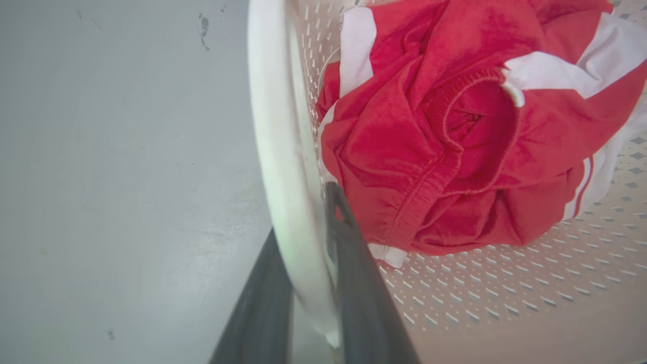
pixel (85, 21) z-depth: 9.5 inches
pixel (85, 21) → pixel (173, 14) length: 3.9 inches
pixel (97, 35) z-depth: 9.4 inches
